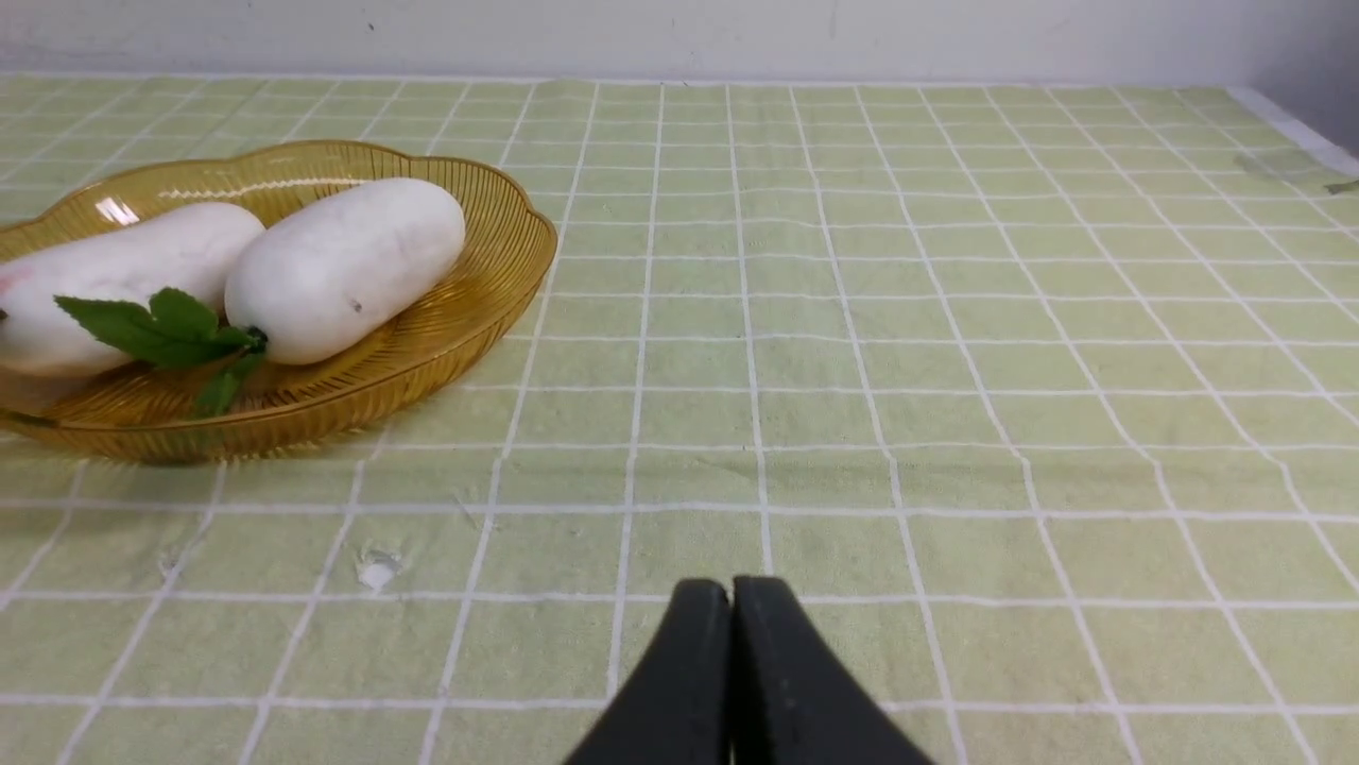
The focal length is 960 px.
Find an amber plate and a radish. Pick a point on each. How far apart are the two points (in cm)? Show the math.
Amber plate: pixel (313, 166), depth ≈ 49.7 cm
Radish: pixel (337, 269), depth ≈ 38.9 cm
Gap across the image ≈ 8.5 cm
Depth gap = 49.7 - 38.9 = 10.8 cm
Distance = √(gap across the image² + depth gap²) = √(8.5² + 10.8²) = 13.7 cm
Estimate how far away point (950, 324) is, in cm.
46.3
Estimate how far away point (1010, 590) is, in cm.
32.0
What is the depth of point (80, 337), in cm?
35.8
